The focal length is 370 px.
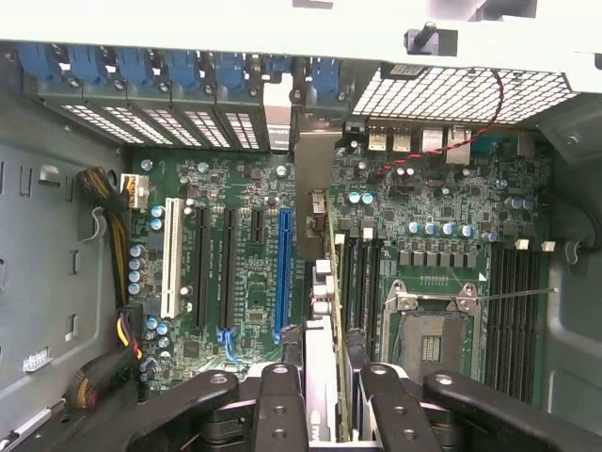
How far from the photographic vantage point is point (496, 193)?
28.7 centimetres

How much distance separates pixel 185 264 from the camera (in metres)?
0.276

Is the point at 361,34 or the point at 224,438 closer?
the point at 224,438

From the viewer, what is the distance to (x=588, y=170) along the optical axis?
0.834 feet

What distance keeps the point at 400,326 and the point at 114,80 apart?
24.2cm

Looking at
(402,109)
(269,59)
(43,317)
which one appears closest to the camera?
(269,59)

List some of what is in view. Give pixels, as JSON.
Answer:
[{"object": "gpu", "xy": [320, 378]}]

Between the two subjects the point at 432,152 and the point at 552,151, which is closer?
the point at 432,152

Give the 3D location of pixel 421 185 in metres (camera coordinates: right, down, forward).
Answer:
(0.093, -0.035, 0.284)

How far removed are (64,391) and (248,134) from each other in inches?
7.26

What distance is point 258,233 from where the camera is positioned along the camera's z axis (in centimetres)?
27.3

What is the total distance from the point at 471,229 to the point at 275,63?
19.9 cm

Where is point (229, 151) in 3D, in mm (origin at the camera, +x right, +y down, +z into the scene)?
(-53, -60, 278)

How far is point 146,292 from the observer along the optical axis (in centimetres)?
27.5

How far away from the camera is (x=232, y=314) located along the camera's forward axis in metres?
0.274

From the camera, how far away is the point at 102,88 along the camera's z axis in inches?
6.57

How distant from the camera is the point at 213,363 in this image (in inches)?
10.91

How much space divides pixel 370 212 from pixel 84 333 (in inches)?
8.33
